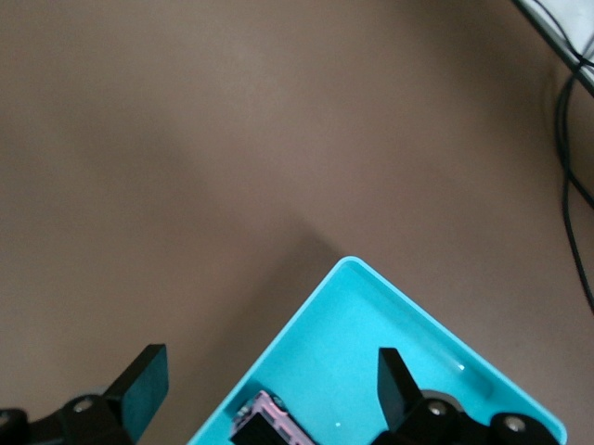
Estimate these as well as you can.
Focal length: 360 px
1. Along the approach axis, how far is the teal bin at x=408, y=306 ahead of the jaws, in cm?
18.6 cm
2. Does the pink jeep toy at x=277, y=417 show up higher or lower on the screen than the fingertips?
Lower
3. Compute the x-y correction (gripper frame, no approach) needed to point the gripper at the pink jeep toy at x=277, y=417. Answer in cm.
1.0 cm left and 16.5 cm down
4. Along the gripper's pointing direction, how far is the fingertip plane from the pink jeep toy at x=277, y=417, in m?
0.190 m
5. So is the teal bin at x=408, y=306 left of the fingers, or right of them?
Right
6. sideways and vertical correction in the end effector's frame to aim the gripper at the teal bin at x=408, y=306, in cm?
12.1 cm right and 4.4 cm down
